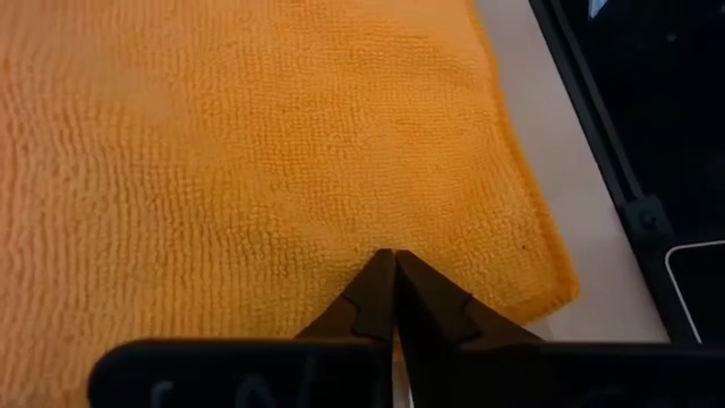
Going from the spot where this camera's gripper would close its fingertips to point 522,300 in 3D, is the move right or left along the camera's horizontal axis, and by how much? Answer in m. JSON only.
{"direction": "right", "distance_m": 0.039}

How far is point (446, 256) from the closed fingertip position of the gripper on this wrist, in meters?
0.015

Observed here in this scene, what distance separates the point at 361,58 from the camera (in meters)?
0.120

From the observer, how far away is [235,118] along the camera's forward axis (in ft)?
0.345

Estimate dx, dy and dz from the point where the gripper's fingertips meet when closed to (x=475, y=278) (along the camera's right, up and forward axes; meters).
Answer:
(0.023, -0.002, 0.002)

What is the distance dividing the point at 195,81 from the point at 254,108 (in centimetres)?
1.8

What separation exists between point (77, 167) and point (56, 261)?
23 mm

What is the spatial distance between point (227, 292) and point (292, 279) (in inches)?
0.66

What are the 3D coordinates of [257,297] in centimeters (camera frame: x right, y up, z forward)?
(-2.8, -2.3, 9.5)

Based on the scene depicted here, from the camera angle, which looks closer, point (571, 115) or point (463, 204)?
point (463, 204)

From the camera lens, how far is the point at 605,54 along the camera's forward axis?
0.520 ft

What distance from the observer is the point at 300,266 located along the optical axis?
0.098m

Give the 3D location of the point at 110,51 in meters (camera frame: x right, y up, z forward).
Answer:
(-0.069, 0.042, 0.099)

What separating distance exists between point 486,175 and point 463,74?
3.8cm

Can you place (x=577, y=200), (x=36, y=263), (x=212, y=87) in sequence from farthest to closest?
(x=577, y=200) → (x=212, y=87) → (x=36, y=263)

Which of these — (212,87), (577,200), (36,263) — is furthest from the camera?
(577,200)

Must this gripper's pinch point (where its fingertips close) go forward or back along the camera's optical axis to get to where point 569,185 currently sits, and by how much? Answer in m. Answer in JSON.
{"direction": "forward", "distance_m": 0.027}

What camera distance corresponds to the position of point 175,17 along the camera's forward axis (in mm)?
106

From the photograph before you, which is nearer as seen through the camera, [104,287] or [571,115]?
[104,287]

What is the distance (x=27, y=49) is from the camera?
0.091 meters

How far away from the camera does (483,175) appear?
12.2 cm

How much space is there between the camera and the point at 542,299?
117 millimetres

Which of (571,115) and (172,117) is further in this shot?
(571,115)

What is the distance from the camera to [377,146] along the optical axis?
11.4 centimetres

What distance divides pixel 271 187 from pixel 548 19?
0.137 metres

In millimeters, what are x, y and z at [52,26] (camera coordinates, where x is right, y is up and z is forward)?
(-82, 47, 95)
